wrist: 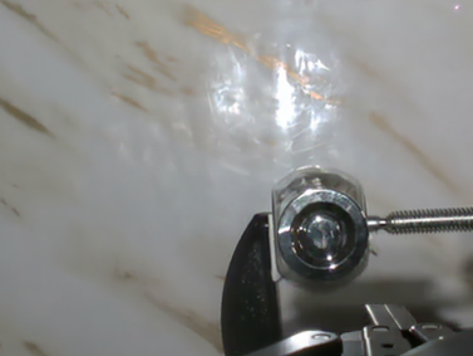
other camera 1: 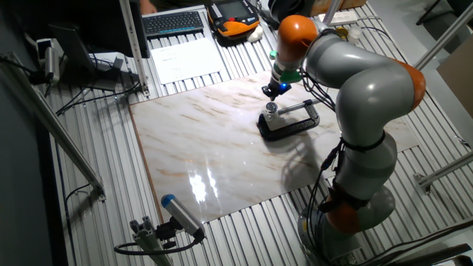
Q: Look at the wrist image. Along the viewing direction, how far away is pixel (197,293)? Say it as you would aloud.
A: forty-one centimetres
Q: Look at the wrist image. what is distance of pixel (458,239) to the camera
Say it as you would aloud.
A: thirty-nine centimetres
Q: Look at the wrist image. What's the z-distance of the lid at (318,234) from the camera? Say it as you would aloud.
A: thirty-three centimetres
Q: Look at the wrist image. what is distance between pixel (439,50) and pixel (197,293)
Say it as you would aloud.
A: twenty-five centimetres
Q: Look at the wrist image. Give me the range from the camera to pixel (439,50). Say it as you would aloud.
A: thirty-nine centimetres
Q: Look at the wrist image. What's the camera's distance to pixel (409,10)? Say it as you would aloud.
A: forty centimetres
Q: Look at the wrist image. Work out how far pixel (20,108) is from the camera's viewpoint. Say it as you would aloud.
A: forty-three centimetres
